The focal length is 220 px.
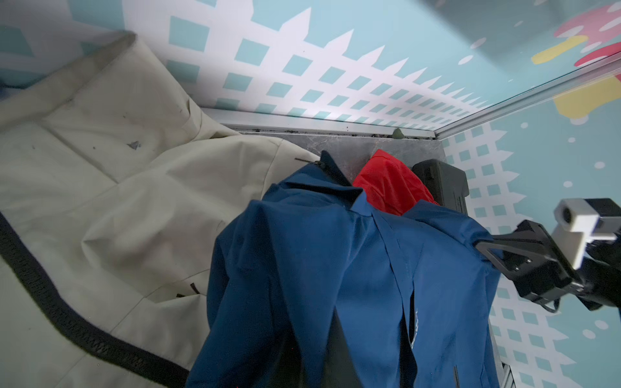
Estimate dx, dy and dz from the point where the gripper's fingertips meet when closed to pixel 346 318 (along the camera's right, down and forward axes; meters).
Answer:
(0.022, 0.028, 0.044)

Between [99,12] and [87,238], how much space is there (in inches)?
6.13

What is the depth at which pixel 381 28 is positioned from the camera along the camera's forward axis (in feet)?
0.818

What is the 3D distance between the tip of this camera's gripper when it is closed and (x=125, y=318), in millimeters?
142

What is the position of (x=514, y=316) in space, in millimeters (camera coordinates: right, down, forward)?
(614, 365, 661)

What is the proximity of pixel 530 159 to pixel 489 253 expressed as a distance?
46.7 centimetres

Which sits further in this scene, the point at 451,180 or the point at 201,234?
the point at 451,180

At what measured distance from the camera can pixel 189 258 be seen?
19.3cm

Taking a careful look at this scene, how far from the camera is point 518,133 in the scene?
24.34 inches

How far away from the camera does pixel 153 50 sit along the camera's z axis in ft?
0.661

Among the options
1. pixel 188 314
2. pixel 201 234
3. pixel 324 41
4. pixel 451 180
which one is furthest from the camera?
pixel 451 180

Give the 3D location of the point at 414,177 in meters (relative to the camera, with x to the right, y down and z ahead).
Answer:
(0.209, -0.022, 0.447)

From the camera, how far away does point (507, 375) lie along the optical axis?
2.187ft

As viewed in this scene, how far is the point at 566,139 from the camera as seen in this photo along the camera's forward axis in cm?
55.0

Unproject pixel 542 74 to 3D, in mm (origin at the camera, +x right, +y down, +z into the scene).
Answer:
(528, -246, 499)

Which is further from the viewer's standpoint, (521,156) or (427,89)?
(521,156)

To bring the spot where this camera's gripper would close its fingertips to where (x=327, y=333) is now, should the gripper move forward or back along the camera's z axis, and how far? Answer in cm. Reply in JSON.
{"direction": "back", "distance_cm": 2.1}

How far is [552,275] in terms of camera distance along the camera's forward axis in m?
0.306

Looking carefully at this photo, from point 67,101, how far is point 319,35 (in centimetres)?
24.0

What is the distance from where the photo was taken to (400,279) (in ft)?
0.605

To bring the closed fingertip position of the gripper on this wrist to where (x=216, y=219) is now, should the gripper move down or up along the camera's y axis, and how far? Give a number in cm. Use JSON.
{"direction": "up", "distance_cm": 2.3}

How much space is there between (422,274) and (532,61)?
0.489m

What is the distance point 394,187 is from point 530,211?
0.496 meters

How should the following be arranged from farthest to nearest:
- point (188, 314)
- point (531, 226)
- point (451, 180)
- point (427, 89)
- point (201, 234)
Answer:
point (451, 180), point (427, 89), point (531, 226), point (201, 234), point (188, 314)

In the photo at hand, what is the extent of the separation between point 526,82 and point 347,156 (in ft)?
1.607

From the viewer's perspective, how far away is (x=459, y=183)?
57.5 centimetres

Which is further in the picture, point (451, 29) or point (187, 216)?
point (451, 29)
